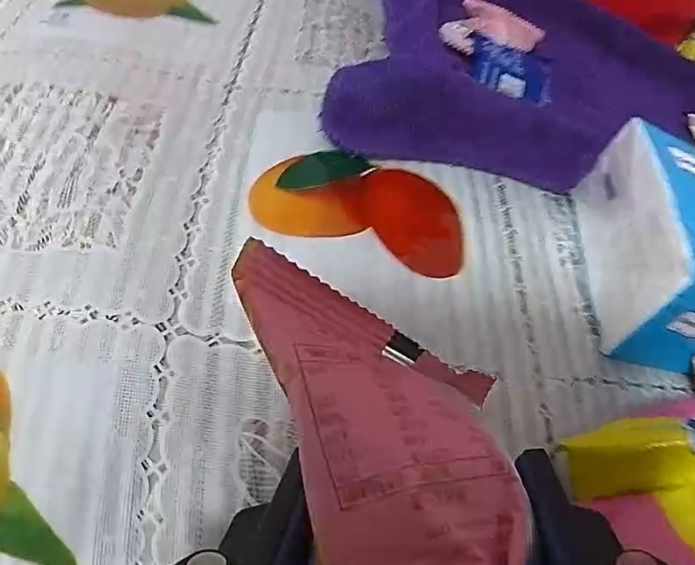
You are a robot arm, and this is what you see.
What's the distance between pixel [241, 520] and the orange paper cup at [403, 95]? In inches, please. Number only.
orange paper cup not visible
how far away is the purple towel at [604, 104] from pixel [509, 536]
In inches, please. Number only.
12.4
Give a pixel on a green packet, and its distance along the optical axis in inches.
not in the image
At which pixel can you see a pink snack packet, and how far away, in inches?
[394, 445], 3.3 inches
